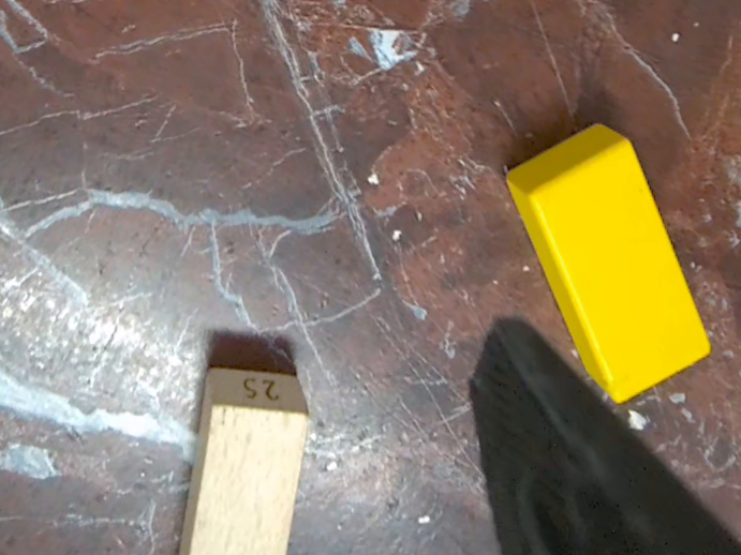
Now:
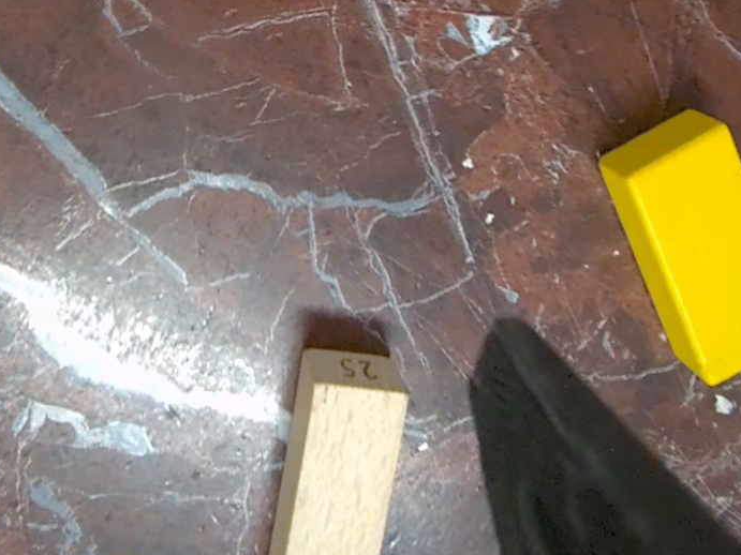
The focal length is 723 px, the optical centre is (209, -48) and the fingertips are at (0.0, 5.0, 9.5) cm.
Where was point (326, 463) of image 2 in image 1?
[225, 486]
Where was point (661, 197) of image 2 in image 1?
[563, 213]
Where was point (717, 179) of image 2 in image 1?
[620, 194]
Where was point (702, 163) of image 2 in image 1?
[605, 178]
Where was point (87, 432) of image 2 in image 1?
out of view
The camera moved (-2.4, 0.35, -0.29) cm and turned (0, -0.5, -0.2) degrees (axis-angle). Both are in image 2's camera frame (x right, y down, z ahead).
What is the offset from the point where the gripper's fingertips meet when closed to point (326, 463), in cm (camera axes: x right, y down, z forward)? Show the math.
In image 1: (225, 486)
Lens distortion: small
With the camera's turn undone = (225, 486) rotated by (0, 0.5, 0.2) degrees = (229, 486)
Shift in x = 229 - 326 = -97 px
Pixels from centre = 229 - 209 = 20 px
Depth = (focal length * move right - pixels from centre * move ahead) / shift = (723 * (-2.4) - 20 * (-0.29)) / (-97) = (-1735.2 - (-5.8)) / (-97) = -1729.4 / (-97) = 17.8 cm
Right of the camera ≈ 2.9 cm
Down from the camera ≈ 11.8 cm
Offset = (right, down, depth) - fingertips = (2.9, 11.8, 17.8) - (0.0, 5.0, 9.5) = (2.9, 6.8, 8.3) cm
Between the fingers? no
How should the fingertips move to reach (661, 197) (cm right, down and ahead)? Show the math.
In image 1: (563, 213)
Lens distortion: small
With the camera's turn undone = (563, 213) rotated by (0, 0.5, 0.2) degrees = (570, 215)
Shift in x = 570 - 661 = -91 px
Pixels from centre = 570 - 209 = 361 px
Depth = (focal length * move right - pixels from centre * move ahead) / shift = (723 * (-2.4) - 361 * (-0.29)) / (-91) = (-1735.2 - (-104.69)) / (-91) = -1630.51 / (-91) = 17.9 cm
Right of the camera ≈ 11.2 cm
Down from the camera ≈ 5.7 cm
Offset = (right, down, depth) - fingertips = (11.2, 5.7, 17.9) - (0.0, 5.0, 9.5) = (11.2, 0.7, 8.4) cm
Between the fingers? no
